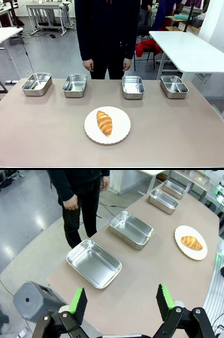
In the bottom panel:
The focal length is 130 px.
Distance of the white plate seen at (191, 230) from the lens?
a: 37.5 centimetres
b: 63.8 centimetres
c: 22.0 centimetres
b
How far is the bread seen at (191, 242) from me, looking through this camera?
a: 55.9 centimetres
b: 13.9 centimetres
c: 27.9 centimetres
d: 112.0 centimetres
a
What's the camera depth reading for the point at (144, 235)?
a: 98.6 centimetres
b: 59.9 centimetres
b
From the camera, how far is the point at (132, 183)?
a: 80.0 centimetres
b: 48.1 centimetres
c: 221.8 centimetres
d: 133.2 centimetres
c
